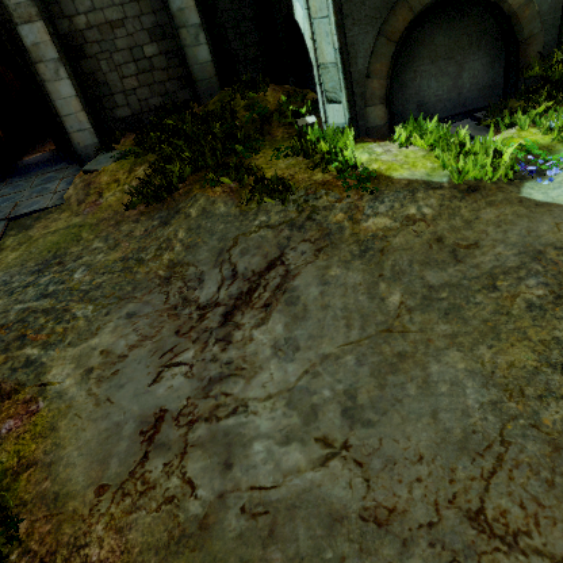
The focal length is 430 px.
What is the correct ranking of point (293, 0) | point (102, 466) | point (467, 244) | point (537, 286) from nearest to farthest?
point (102, 466) < point (537, 286) < point (467, 244) < point (293, 0)

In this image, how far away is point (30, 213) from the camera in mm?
9521

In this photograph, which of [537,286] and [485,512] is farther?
[537,286]

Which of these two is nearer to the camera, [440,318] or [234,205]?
[440,318]

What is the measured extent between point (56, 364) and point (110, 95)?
8.28 metres

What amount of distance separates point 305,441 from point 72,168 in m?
10.1

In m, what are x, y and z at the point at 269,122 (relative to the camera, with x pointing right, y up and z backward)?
(-0.22, 3.37, -9.02)

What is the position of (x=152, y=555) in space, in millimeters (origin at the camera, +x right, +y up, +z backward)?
(-933, -2004, -3361)

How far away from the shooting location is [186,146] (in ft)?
26.6

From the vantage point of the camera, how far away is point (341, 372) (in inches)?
166

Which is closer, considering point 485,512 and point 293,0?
point 485,512

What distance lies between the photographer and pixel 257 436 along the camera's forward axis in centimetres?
391

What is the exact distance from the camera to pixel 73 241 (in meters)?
8.08

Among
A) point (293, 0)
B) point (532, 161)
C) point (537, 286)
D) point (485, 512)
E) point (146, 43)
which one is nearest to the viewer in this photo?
point (485, 512)

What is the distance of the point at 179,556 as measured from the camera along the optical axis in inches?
130

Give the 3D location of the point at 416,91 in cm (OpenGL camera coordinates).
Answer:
(261, 367, -799)

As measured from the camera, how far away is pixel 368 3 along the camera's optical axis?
671 centimetres

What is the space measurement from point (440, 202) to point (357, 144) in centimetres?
251

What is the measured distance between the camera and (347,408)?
3905 millimetres

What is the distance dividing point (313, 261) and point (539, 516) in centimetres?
364

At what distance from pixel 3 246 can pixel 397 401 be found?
8.24 metres

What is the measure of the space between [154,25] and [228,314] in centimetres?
874

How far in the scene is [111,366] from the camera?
5092 mm
